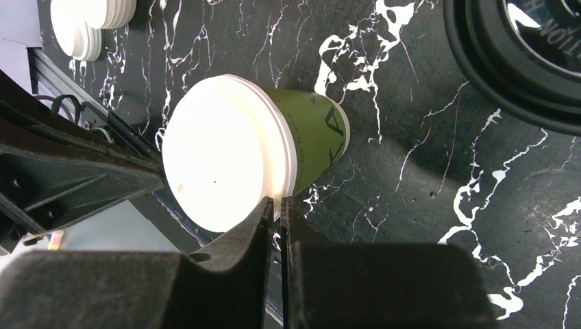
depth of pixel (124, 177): 194mm
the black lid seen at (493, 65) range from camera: 86mm
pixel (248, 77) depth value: 286mm
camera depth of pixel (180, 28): 324mm
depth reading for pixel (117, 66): 416mm
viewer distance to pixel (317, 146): 181mm
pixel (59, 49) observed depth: 510mm
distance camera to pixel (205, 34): 304mm
